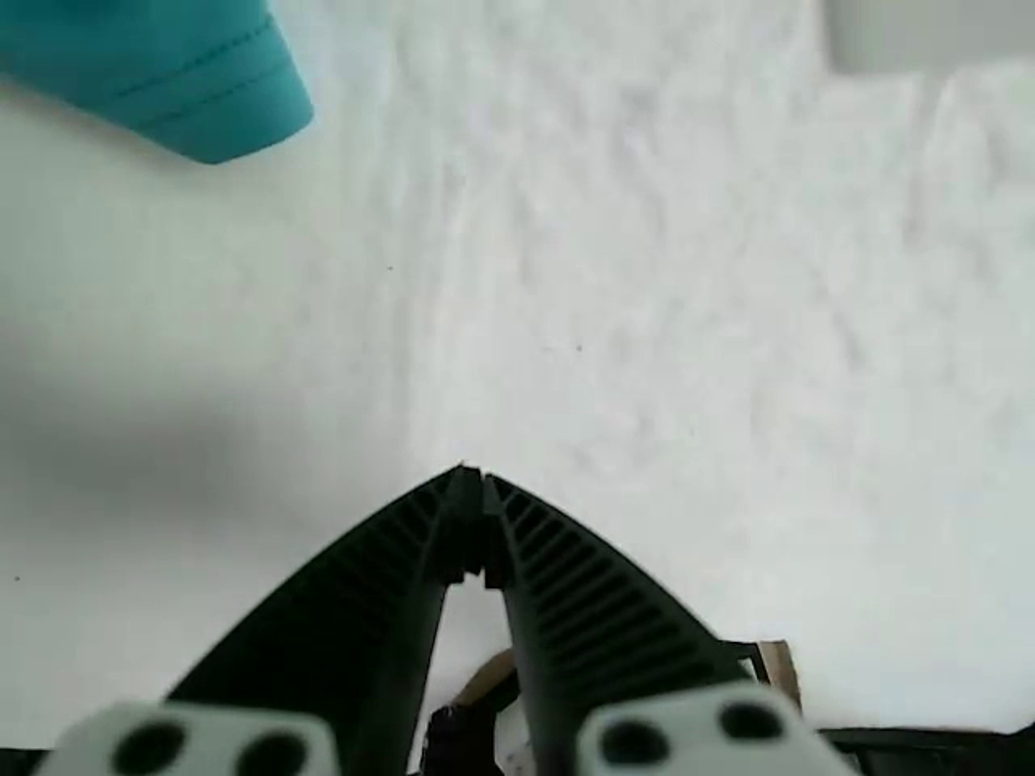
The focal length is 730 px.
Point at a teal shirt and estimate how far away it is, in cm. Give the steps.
Location: (178, 73)
Edges: (18, 82), (301, 82)
Apparent size = 301 − 18 = 283 px
True size ≈ 5.3 cm
Depth = focal length × true size / apparent size = 730 × 5.3 / 283 = 13.7 cm
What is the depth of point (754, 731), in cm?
7.5
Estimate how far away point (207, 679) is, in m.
0.08
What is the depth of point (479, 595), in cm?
24.4
